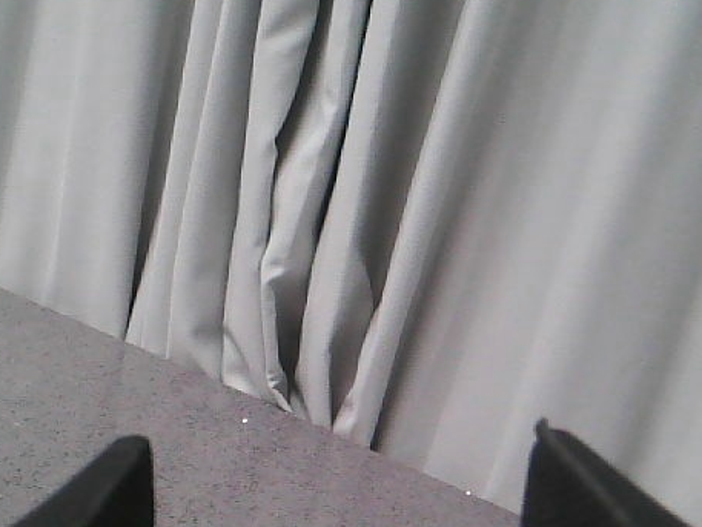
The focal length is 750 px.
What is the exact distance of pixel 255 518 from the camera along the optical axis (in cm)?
56.4

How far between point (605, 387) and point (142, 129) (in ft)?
1.64

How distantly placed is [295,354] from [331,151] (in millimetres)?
203

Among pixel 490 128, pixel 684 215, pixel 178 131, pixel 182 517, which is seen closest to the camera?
pixel 182 517

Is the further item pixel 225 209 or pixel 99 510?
pixel 225 209

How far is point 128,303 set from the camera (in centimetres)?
80.2

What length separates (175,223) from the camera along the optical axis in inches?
29.11

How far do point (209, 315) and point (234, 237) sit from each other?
0.09 metres

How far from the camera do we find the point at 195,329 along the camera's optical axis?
29.86 inches

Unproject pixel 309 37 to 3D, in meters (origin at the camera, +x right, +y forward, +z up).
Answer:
(-0.037, 0.674, 0.200)

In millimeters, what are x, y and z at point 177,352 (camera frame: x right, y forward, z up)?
(-178, 770, -91)

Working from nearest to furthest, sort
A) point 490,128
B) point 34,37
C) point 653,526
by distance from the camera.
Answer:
1. point 653,526
2. point 490,128
3. point 34,37

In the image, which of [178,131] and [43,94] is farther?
[43,94]

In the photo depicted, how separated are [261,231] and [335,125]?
12.0 cm

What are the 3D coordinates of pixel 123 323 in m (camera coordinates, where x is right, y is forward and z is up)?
(-0.243, 0.803, -0.064)

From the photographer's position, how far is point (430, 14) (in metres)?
0.65

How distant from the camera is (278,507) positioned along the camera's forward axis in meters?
0.58

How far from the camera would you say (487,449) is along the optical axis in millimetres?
685

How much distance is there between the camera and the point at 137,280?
806 mm

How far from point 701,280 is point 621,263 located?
6.6cm

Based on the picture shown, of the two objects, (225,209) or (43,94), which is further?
(43,94)

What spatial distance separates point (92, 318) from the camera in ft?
2.65

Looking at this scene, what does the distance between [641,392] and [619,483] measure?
23.06 inches
